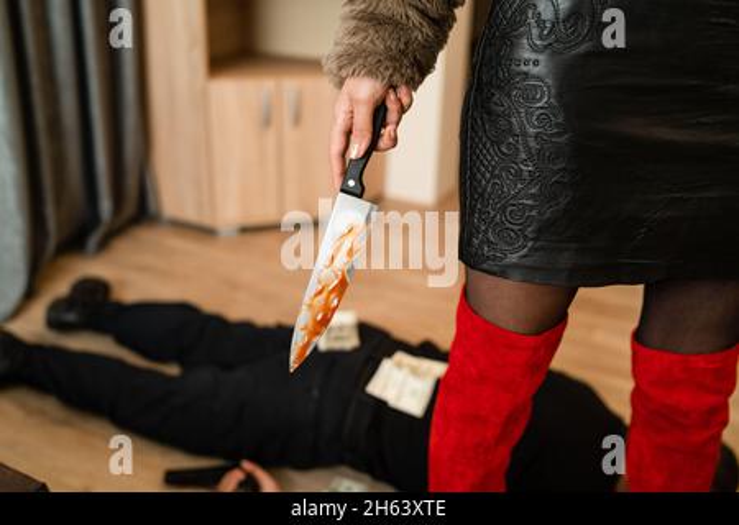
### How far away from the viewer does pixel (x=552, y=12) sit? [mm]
1076 millimeters

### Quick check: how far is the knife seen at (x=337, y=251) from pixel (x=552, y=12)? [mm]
324 millimeters

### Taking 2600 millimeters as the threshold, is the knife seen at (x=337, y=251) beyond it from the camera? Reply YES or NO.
NO

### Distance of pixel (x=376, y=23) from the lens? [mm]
1168 millimeters

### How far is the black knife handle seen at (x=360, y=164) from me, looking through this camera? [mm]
1147 millimeters

